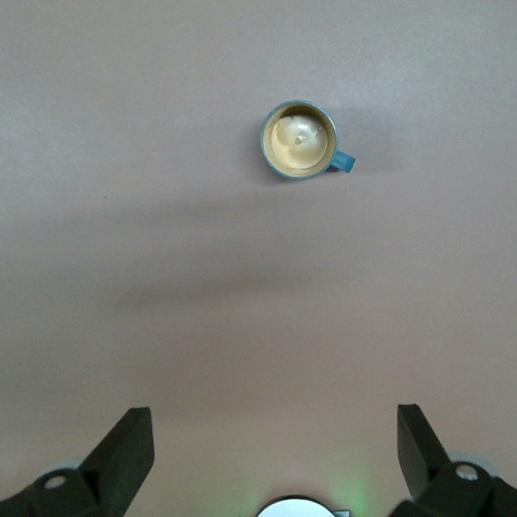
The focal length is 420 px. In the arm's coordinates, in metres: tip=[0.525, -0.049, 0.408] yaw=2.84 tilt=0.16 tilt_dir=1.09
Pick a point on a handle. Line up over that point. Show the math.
Handle: at (343, 162)
Going straight down, the gripper lands at: (301, 222)
Error right in the image: about 0.053 m
Error up in the image: about 0.079 m
Image right, in the arm's axes = (cos(yaw), sin(yaw)) = (cos(2.84), sin(2.84)) = (-0.955, 0.297)
Image up, in the arm's axes = (-sin(yaw), cos(yaw)) = (-0.297, -0.955)
Move = error right * image right + error up * image up = 0.053 * (-0.955, 0.297) + 0.079 * (-0.297, -0.955) = (-0.074, -0.060) m
Goal = tip + move = (0.525, -0.049) + (-0.074, -0.060) = (0.451, -0.109) m
Distance to move = sqrt((-0.074)^2 + (-0.060)^2) = 0.095 m
Lined up to begin with (within 0.02 m)? 0.095 >= 0.02, so no
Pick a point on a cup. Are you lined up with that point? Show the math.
Cup: at (299, 150)
Going straight down, the gripper lands at: (301, 222)
Error right in the image: about -0.001 m
Error up in the image: about 0.093 m
Image right, in the arm's axes = (cos(yaw), sin(yaw)) = (cos(2.84), sin(2.84)) = (-0.955, 0.297)
Image up, in the arm's axes = (-sin(yaw), cos(yaw)) = (-0.297, -0.955)
Move = error right * image right + error up * image up = -0.001 * (-0.955, 0.297) + 0.093 * (-0.297, -0.955) = (-0.027, -0.089) m
Goal = tip + move = (0.525, -0.049) + (-0.027, -0.089) = (0.498, -0.138) m
Distance to move = sqrt((-0.027)^2 + (-0.089)^2) = 0.093 m
Lined up (within 0.02 m)? 0.093 >= 0.02, so no
